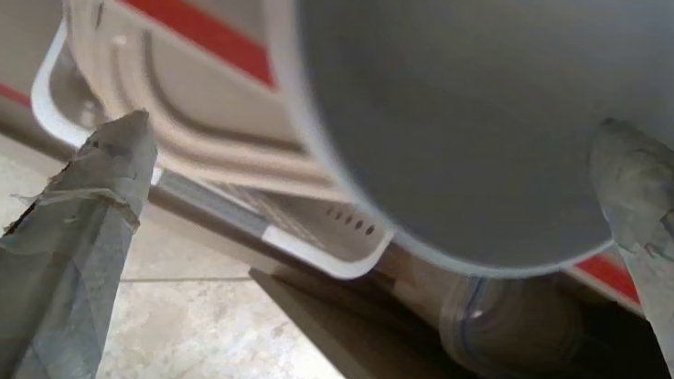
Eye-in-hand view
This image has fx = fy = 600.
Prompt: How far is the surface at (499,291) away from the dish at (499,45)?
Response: roughly 338 millimeters

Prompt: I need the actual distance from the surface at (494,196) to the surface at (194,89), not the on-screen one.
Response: roughly 150 millimeters

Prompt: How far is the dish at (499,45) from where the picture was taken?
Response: roughly 157 millimeters

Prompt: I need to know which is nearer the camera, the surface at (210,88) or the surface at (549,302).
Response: the surface at (210,88)

